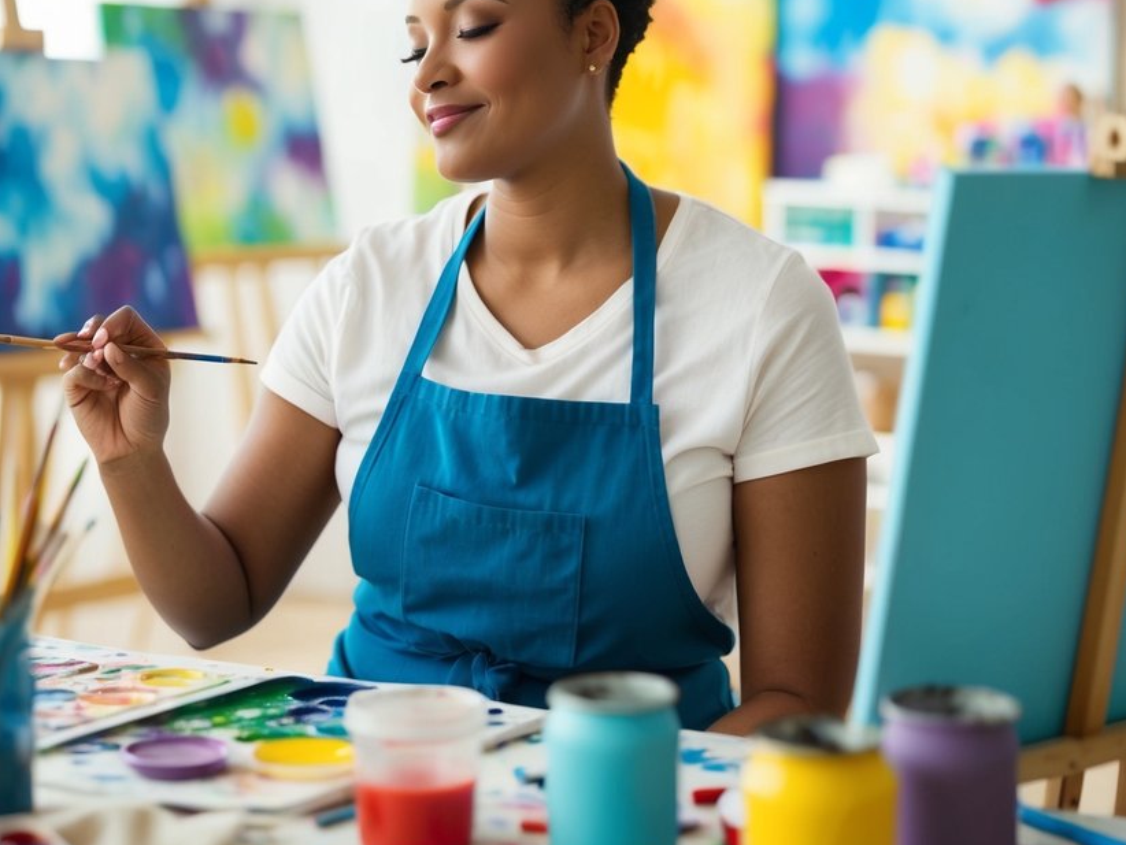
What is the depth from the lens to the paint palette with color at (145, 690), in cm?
160.1
